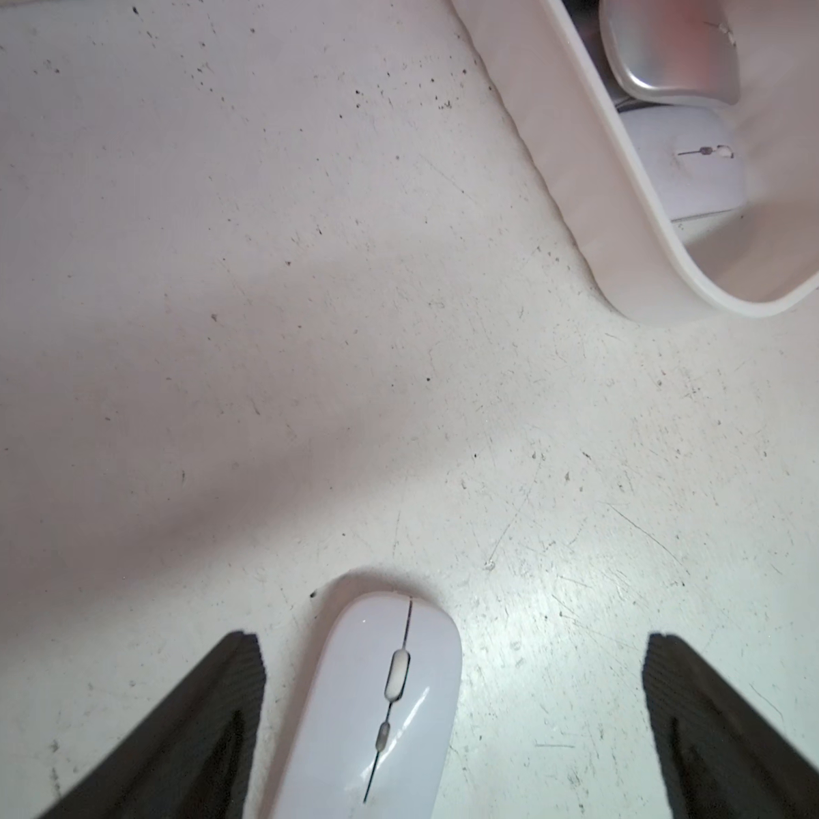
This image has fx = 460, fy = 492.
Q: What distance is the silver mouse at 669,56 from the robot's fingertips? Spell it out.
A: twenty-six centimetres
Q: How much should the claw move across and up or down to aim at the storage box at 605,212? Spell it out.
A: six centimetres right / seven centimetres up
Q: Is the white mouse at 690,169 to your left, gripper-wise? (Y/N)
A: N
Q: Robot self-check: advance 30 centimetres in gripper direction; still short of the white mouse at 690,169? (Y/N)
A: N
